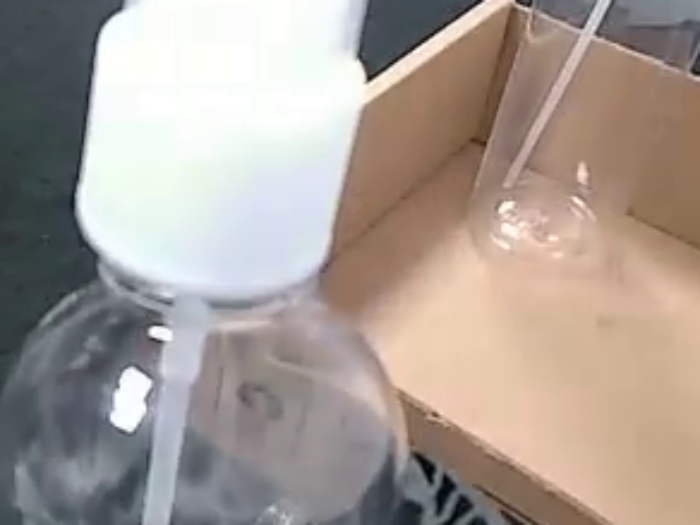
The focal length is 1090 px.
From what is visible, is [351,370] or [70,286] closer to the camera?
[351,370]

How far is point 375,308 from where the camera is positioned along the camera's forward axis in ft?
0.956

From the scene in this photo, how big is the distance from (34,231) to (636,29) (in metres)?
0.161

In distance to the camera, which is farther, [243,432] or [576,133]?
[576,133]

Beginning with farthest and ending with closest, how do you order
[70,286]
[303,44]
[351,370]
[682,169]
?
[682,169] → [70,286] → [351,370] → [303,44]

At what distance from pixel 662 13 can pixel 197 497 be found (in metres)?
0.212

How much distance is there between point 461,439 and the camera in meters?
0.211

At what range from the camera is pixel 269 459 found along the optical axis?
0.099m

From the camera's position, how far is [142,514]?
97mm

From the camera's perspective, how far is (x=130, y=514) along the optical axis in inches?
3.84

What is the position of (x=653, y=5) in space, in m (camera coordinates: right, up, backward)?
(0.071, 0.060, -0.273)

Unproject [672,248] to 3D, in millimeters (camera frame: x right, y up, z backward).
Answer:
(91, 4, -330)

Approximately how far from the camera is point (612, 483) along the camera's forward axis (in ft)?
0.868

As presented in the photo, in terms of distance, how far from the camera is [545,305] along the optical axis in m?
0.304

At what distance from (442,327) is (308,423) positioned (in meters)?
0.192

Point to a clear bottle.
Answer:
(192, 504)

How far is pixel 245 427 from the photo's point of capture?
9.8cm

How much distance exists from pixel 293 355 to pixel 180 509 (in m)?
0.017
